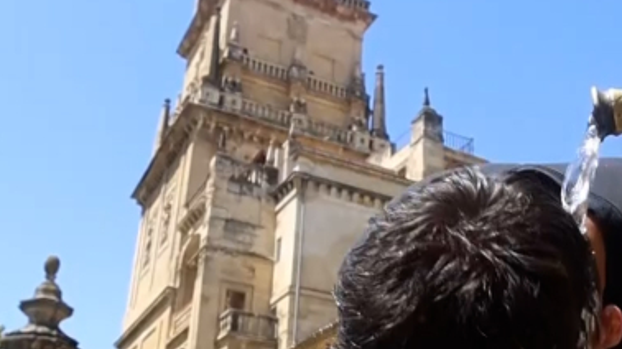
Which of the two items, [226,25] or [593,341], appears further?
[226,25]

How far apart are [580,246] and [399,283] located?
11.2 inches

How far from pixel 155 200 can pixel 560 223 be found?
32.3 metres

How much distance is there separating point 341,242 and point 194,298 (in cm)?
464

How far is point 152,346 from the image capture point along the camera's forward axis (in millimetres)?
28456

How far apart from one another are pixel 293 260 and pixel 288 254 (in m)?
0.48

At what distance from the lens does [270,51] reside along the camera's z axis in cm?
3322

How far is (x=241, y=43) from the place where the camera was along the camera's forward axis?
3258 centimetres

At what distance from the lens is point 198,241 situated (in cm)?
2550

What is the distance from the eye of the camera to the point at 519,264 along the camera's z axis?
3.41ft

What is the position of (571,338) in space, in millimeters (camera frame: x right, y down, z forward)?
(353, 221, 1051)

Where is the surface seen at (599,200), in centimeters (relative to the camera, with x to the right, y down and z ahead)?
(51, 4, 140)

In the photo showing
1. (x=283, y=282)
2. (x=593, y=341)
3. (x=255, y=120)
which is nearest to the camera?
(x=593, y=341)

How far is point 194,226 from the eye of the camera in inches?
1043

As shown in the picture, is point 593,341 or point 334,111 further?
point 334,111

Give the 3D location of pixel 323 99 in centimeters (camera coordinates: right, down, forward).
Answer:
(57, -290, 3271)

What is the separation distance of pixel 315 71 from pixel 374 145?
193 inches

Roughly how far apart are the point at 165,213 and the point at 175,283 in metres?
4.18

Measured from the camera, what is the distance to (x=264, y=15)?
111 feet

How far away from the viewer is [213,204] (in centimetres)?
2492

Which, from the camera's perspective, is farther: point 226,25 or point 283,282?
point 226,25

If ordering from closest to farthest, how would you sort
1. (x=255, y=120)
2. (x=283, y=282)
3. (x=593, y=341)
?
(x=593, y=341) < (x=283, y=282) < (x=255, y=120)

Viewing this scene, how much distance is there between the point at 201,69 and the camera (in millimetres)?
34059
